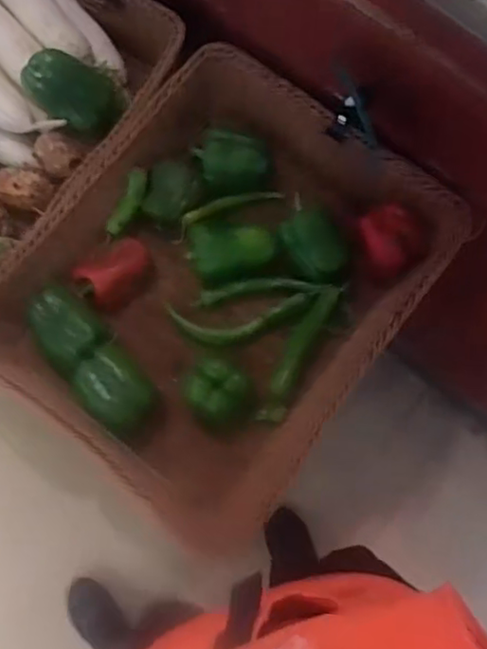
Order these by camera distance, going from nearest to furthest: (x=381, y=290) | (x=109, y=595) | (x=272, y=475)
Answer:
(x=272, y=475) → (x=381, y=290) → (x=109, y=595)

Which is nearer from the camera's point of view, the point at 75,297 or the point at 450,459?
the point at 75,297

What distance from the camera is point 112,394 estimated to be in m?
0.683

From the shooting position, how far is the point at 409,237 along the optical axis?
2.362 feet

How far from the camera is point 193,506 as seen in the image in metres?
0.721

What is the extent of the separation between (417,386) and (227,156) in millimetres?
812

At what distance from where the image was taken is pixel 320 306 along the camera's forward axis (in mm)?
724

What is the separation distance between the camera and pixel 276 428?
0.721 meters

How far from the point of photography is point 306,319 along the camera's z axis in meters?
0.729

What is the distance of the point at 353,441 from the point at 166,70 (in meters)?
0.957

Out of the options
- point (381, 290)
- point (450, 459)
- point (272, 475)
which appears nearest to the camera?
point (272, 475)

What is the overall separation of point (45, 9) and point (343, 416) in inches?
40.04

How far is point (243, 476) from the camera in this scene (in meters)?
0.722

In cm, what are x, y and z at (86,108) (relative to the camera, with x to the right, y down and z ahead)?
(-19.2, -26.5, 73.4)

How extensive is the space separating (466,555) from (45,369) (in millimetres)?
1022

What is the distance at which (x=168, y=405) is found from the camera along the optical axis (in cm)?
75.7

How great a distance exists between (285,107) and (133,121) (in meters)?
0.191

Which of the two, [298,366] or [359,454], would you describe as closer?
[298,366]

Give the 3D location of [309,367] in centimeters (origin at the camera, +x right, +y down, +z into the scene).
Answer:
(7.7, 5.0, 72.8)

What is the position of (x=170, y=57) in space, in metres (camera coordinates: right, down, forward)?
(-0.088, -0.319, 0.716)

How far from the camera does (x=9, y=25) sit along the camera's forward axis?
73.7 centimetres

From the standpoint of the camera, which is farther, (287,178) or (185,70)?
(287,178)
